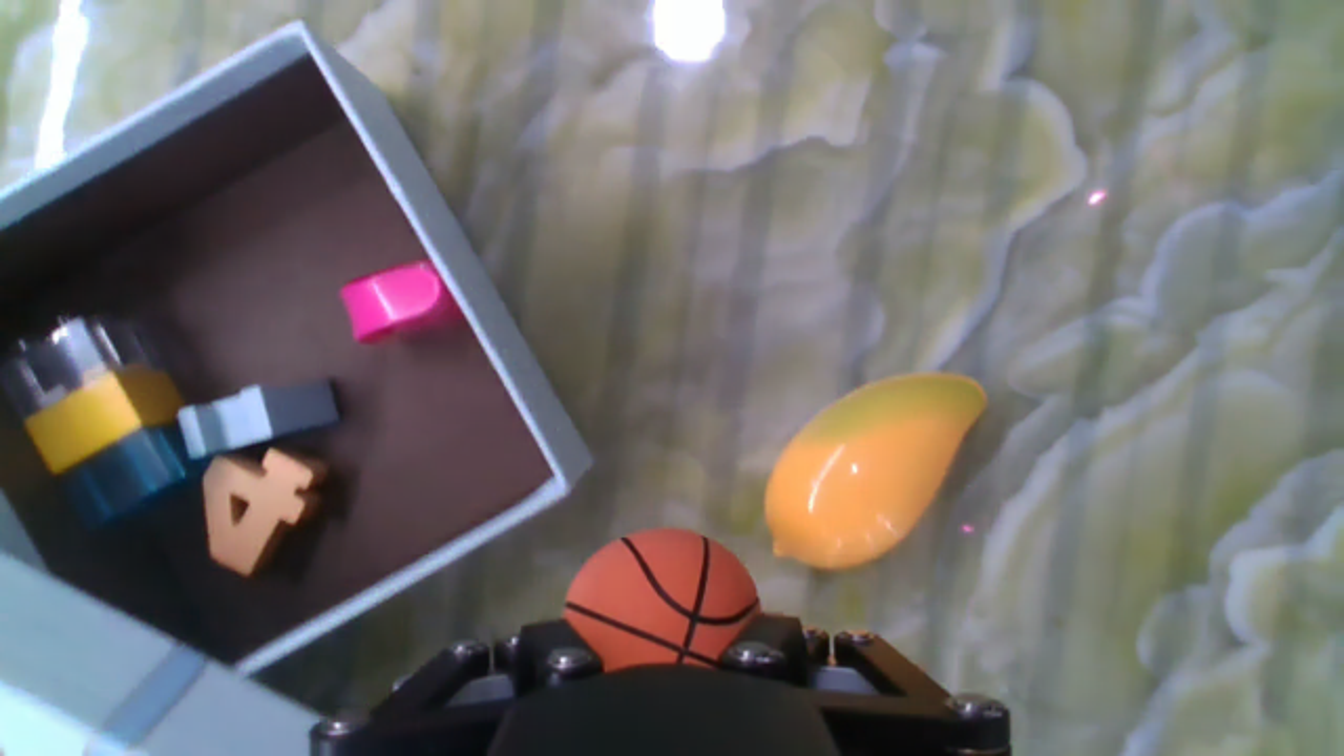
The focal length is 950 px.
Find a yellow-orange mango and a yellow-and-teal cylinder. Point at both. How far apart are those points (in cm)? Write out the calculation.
Yellow-orange mango: pixel (866, 473), depth ≈ 29.4 cm
Yellow-and-teal cylinder: pixel (95, 429), depth ≈ 29.3 cm
Difference across the image ≈ 23.7 cm
Depth difference = 29.4 − 29.3 = 0.1 cm
Distance = √(difference across the image² + depth difference²) = √(23.7² + 0.1²) = 23.7 cm
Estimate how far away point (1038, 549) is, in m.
0.327
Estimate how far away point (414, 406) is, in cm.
32.4
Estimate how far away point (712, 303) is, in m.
0.325
